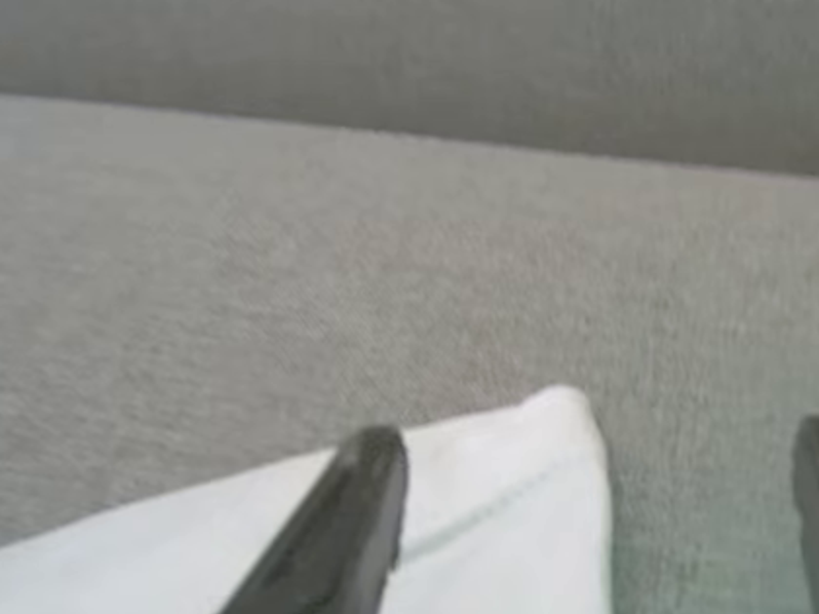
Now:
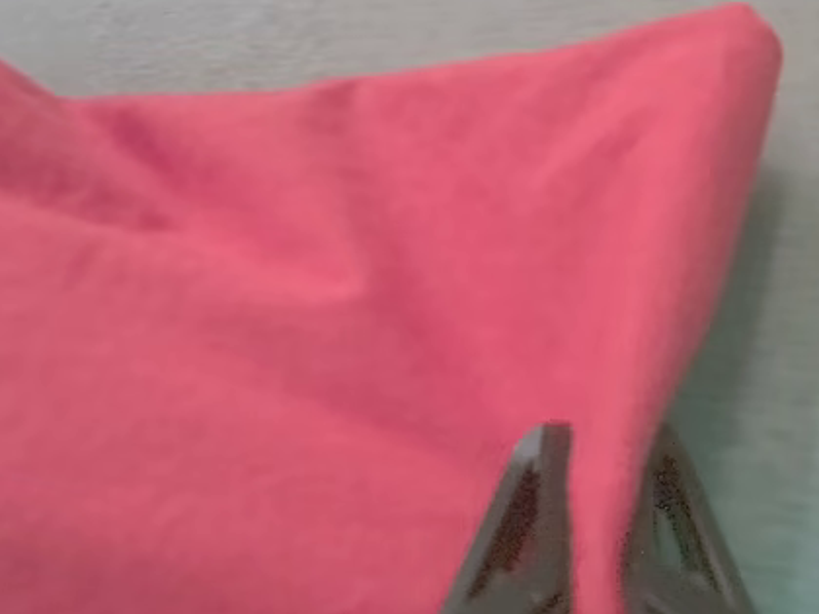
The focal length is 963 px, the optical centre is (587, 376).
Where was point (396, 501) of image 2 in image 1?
out of view
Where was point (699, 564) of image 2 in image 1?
on the gripper
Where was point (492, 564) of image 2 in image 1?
on the gripper
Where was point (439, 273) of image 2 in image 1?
out of view
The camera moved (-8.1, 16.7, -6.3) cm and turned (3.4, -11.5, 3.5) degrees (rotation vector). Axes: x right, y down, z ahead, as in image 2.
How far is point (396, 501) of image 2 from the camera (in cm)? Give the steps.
In image 1: out of view, so can't triangulate
Depth by eye ≈ 10.9 cm
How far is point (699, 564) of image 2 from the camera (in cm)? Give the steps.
In image 1: it moves with the camera, so can't triangulate
Depth by eye ≈ 8.4 cm
